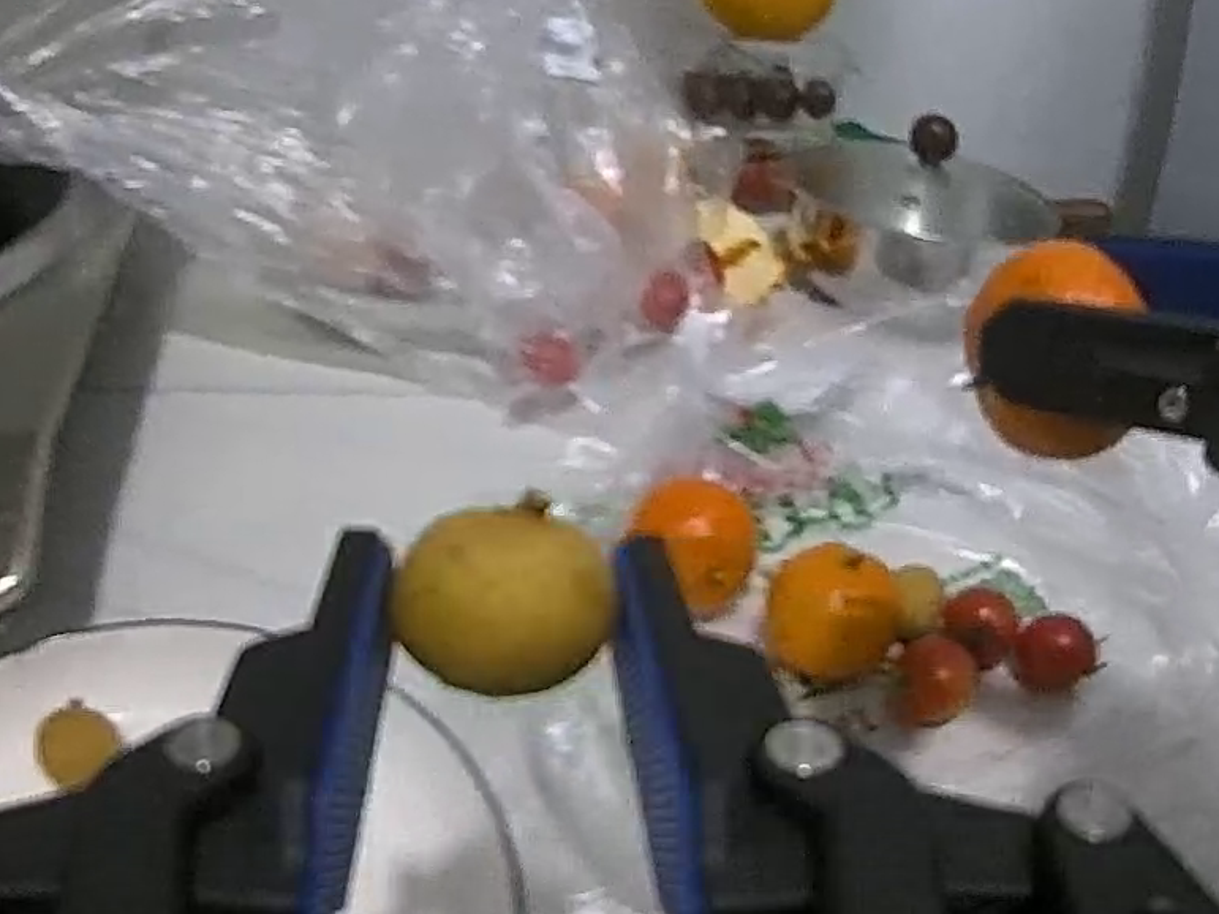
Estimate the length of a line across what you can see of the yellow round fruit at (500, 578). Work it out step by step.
Actual size ≈ 2.3 cm
Endpoints: (494, 507), (510, 696)
Size in pixels = √((510 - 494)² + (696 - 507)²) = 190 px
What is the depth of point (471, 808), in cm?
21.5
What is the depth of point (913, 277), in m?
0.484
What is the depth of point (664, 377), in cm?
36.3
